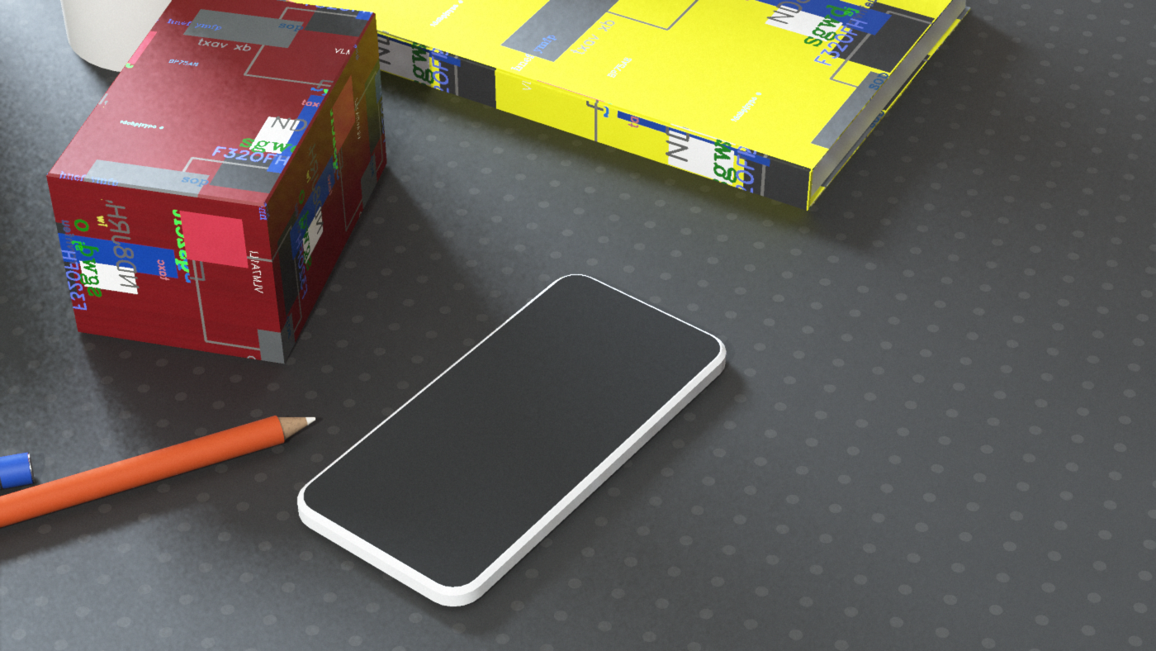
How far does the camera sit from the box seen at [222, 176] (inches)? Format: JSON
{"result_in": 27.9}

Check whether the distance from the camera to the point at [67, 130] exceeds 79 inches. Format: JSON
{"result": false}

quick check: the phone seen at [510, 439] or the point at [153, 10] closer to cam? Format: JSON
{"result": "phone seen at [510, 439]"}

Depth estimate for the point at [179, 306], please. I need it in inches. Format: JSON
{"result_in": 29.0}

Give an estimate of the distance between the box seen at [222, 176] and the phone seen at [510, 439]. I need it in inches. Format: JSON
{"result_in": 5.2}

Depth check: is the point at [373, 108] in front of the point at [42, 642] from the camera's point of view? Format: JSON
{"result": false}

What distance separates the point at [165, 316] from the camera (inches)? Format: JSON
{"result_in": 29.2}

